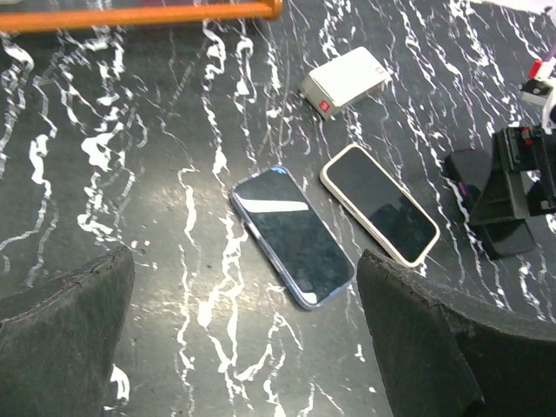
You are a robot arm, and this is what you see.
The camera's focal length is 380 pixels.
<question>left shift needed to align gripper with the cream-cased phone at x=380, y=205? Answer yes or no.</question>
<answer>no</answer>
<question>Align with the blue-cased phone at x=290, y=236: left or right?</question>
<answer>right</answer>
<question>fingertips to the cream-cased phone at x=380, y=205, forward component along the gripper's axis only?</question>
<answer>200 mm</answer>
